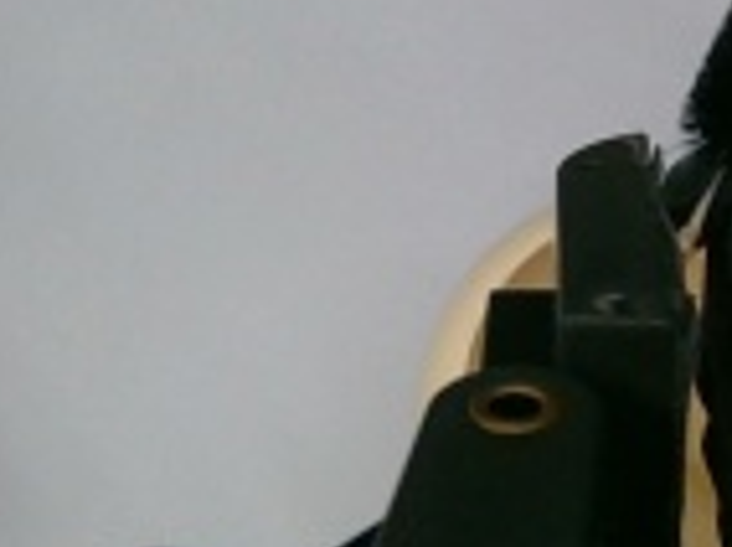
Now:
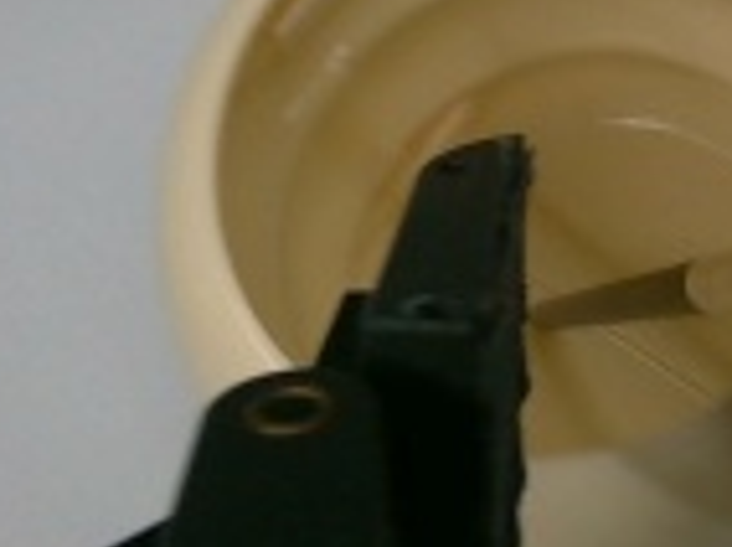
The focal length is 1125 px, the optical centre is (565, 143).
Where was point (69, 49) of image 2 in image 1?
[284, 257]
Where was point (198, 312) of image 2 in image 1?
hidden
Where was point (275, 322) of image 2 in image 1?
hidden
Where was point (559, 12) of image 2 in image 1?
hidden
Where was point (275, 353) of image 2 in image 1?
hidden
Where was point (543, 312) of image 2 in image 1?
hidden
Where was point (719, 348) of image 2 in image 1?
out of view
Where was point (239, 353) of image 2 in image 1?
hidden
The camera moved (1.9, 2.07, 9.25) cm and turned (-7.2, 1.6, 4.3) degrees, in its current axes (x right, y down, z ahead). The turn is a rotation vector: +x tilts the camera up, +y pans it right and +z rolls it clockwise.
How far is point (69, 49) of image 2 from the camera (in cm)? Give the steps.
Same point in image 1: (284, 257)
Lens distortion: small
With the camera's turn undone = (284, 257) rotated by (7.2, -1.6, -4.3) degrees = (256, 138)
Disparity in x = 256 - 69 = 187 px
Pixels from centre = 256 - 565 = -309 px
Depth = (focal length × move right - pixels from centre × move ahead) / disparity = (1125 × 1.9 - (-309) × 9.25) / 187 = (2137.5 - (-2858.25)) / 187 = 4995.75 / 187 = 26.7 cm
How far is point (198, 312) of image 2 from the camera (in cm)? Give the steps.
Same point in image 1: hidden, so can't triangulate
Depth by eye ≈ 13.0 cm
